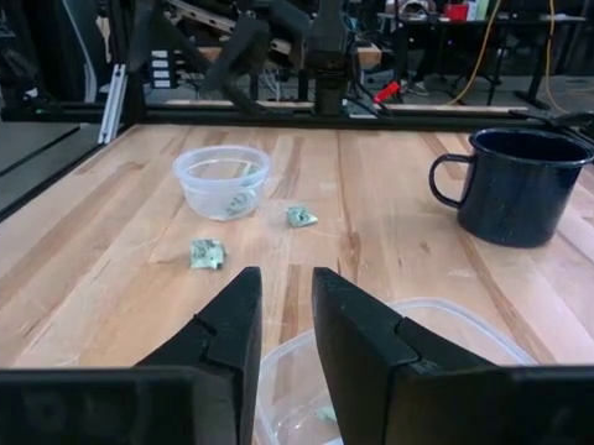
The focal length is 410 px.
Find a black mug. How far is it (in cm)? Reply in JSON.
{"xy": [512, 186], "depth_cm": 37.4}
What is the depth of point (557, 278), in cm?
35.2
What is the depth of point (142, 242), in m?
0.41
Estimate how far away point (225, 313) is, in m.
0.08
